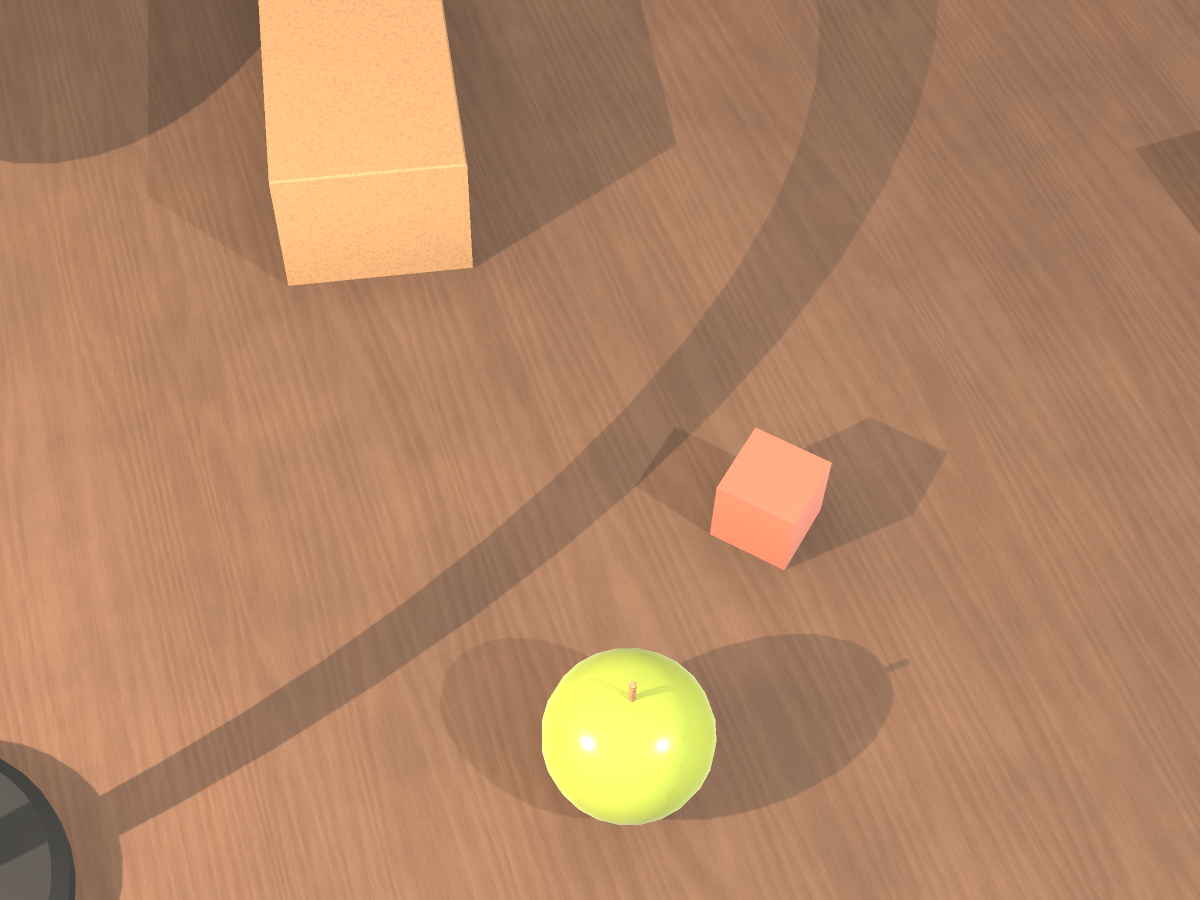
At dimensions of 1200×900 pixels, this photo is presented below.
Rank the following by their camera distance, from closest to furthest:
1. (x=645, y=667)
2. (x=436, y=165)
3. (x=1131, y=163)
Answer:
(x=645, y=667) < (x=436, y=165) < (x=1131, y=163)

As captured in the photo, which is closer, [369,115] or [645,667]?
[645,667]

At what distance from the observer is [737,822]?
594mm

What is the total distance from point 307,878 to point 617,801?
0.112 metres

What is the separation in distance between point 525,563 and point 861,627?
13.1cm

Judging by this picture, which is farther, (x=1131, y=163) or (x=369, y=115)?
(x=1131, y=163)

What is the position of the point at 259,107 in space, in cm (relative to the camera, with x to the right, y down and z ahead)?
(-16.0, -16.1, 79.3)

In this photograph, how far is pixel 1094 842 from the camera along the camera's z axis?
593 millimetres

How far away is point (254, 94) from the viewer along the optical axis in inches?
31.43

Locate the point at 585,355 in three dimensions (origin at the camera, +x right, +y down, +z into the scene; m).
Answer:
(-0.006, -0.040, 0.713)

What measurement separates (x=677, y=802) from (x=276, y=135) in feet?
1.050

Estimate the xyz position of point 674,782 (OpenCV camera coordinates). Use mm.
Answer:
(25, 110, 559)

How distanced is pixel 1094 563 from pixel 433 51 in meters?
0.347

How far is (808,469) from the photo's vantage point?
2.107 ft

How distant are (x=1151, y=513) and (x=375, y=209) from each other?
338mm

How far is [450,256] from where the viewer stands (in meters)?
0.730

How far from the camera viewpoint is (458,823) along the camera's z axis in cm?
59.1

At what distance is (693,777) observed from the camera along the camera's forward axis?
564 millimetres

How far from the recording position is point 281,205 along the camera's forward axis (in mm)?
690

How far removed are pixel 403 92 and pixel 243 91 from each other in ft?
0.412

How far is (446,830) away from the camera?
23.21 inches

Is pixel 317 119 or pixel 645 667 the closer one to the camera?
pixel 645 667

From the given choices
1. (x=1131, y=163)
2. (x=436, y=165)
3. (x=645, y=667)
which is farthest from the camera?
(x=1131, y=163)
